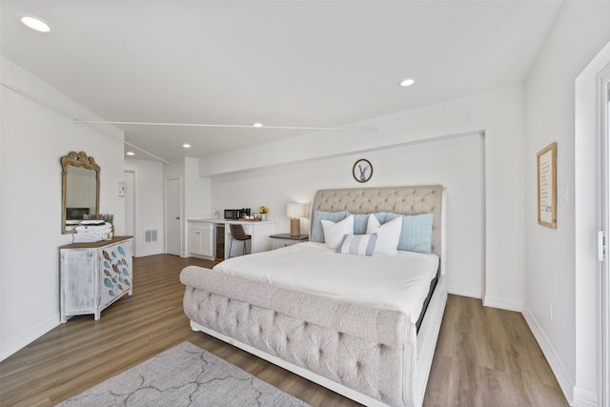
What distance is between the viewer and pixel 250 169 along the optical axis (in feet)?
17.3

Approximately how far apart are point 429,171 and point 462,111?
0.81 meters

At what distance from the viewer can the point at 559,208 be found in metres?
1.78

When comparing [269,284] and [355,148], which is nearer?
[269,284]

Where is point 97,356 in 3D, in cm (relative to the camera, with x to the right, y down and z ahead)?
(-169, 125, 204)

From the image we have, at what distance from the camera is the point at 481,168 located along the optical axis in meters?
3.11

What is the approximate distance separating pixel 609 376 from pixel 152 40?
11.5ft

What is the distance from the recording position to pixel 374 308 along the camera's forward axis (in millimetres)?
1443

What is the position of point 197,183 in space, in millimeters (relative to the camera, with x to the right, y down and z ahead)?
(-2690, -502, 6270)

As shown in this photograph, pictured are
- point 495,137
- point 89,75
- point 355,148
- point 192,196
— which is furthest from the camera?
point 192,196

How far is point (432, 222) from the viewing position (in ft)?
10.2

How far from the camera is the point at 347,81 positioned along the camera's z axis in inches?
98.7

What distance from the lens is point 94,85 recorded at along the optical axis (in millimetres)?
2506

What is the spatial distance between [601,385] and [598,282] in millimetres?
551

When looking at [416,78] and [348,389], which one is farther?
[416,78]

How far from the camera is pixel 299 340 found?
162 centimetres

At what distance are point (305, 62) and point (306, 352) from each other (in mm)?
2239

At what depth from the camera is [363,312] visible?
4.62 feet

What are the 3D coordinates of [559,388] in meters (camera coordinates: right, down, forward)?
(1.66, 1.20, 1.63)

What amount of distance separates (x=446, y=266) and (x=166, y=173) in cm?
646

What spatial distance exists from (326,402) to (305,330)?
44 cm

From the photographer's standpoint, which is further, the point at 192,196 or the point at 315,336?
the point at 192,196

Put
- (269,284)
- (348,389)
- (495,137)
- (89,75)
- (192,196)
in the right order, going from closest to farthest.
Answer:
(348,389) < (269,284) < (89,75) < (495,137) < (192,196)
